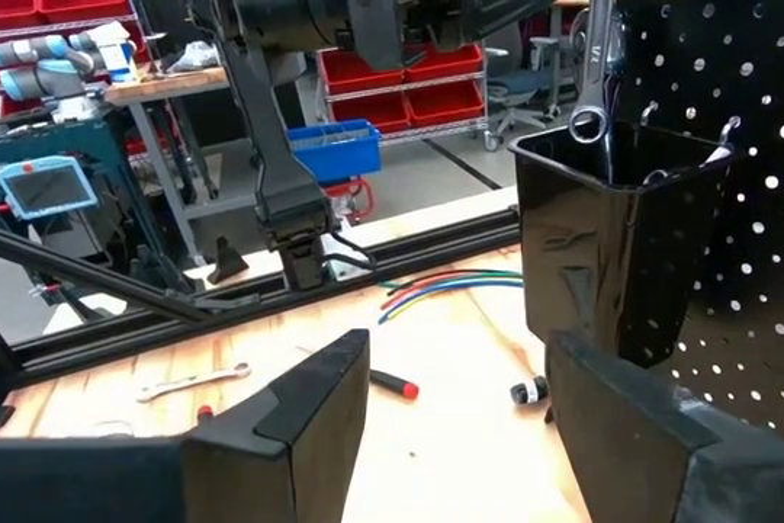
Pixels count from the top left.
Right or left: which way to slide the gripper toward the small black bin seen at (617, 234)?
right

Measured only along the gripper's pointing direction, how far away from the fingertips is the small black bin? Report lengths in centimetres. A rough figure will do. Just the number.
12

